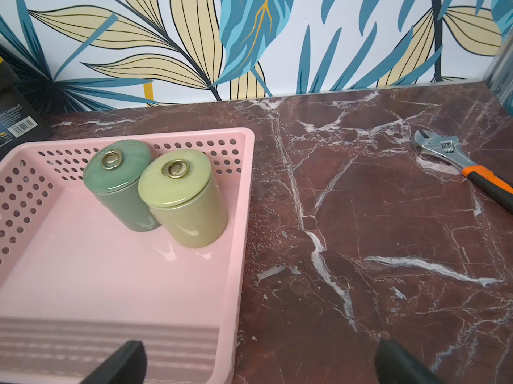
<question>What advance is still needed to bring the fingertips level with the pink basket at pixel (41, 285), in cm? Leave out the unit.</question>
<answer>17.2</answer>
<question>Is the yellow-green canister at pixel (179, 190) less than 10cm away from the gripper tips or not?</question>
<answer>No.</answer>
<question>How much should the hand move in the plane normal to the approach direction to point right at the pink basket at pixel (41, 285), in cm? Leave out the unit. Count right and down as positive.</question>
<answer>-27.5, 12.4</answer>
